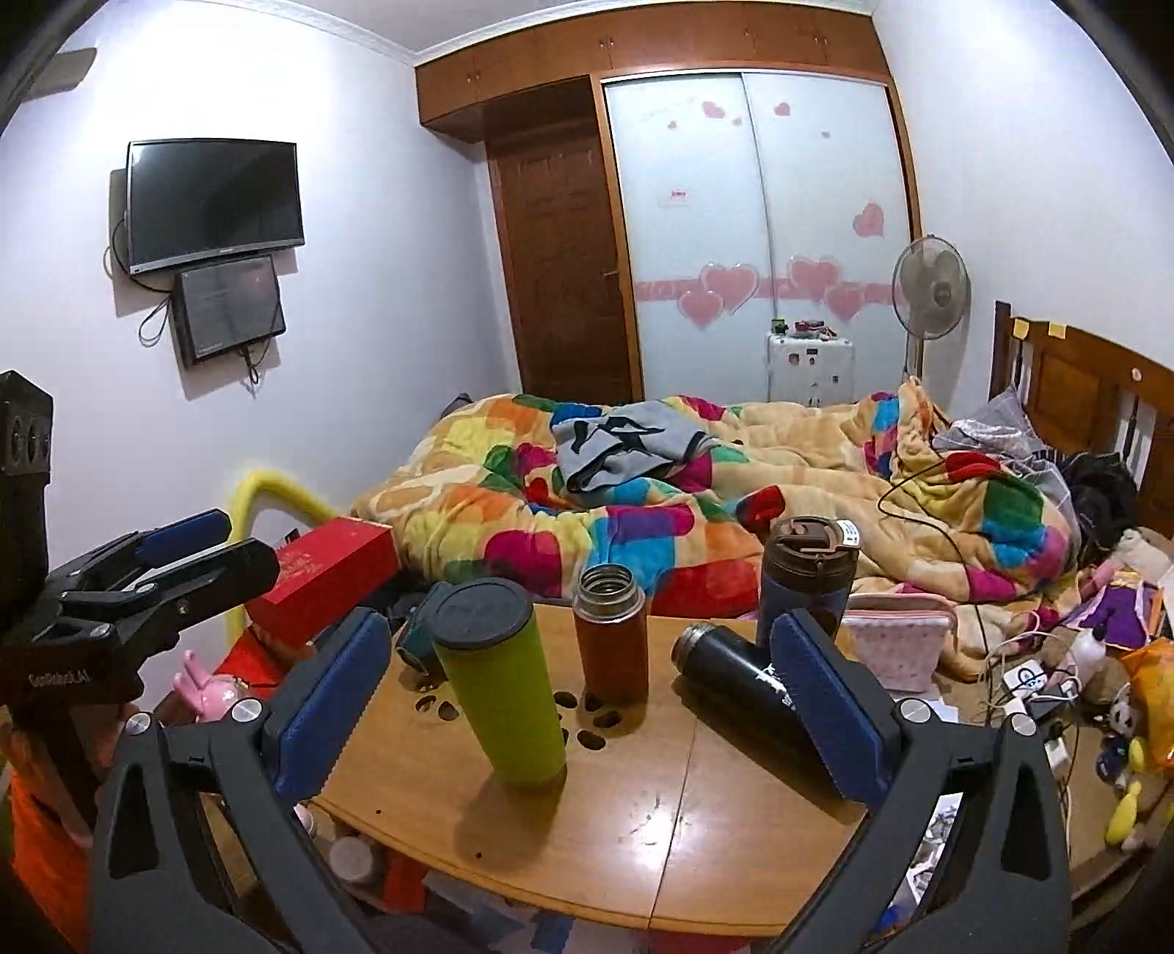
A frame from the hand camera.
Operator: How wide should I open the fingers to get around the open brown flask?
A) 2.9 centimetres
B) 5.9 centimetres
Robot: B
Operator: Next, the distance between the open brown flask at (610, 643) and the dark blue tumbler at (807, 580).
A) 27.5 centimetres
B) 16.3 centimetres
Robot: B
